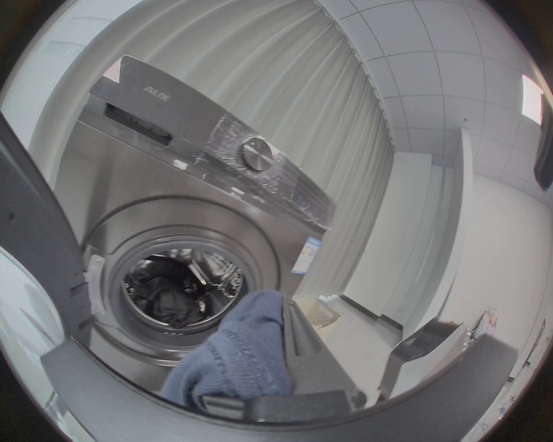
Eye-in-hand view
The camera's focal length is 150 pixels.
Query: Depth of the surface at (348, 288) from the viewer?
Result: Around 2205 mm.
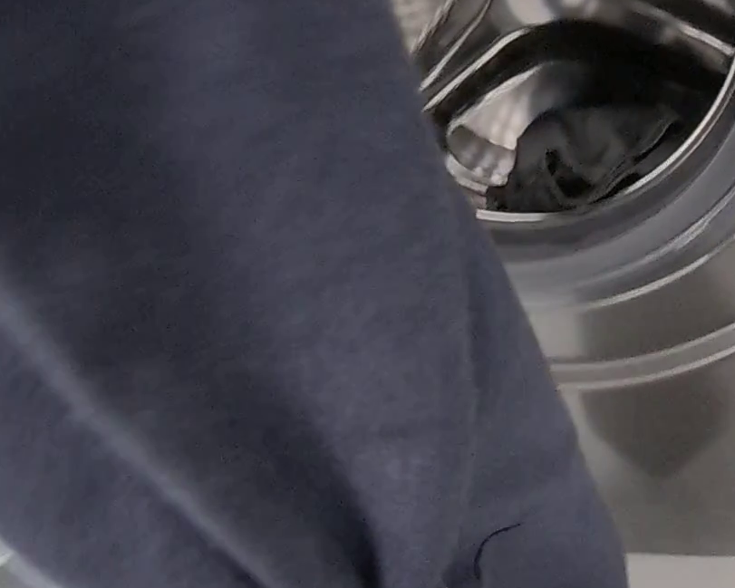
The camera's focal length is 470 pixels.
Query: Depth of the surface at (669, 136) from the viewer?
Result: Around 284 mm.
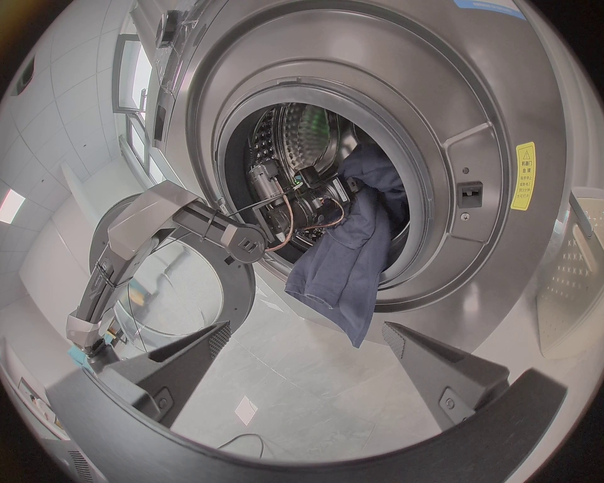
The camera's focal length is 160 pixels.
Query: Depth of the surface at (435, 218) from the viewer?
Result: Around 125 mm.
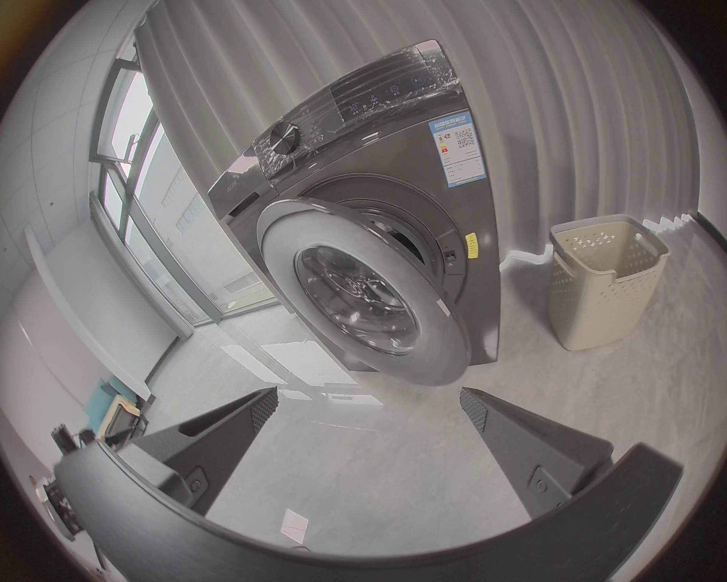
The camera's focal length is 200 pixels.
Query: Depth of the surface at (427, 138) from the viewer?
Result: Around 250 mm.
